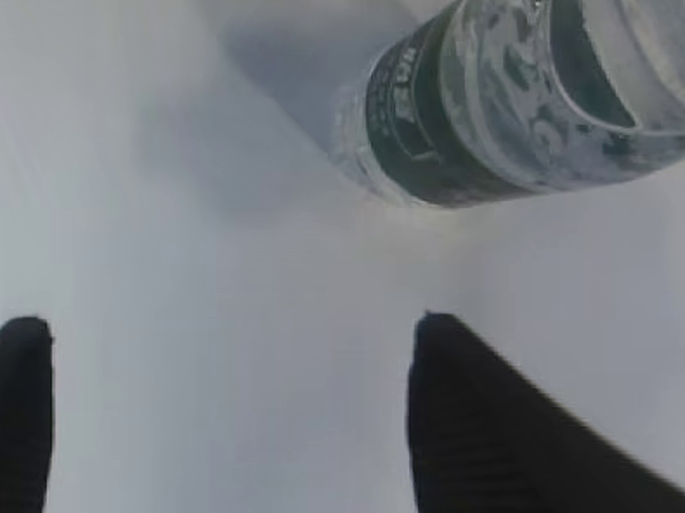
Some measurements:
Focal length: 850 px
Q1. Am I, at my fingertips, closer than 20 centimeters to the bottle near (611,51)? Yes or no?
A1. yes

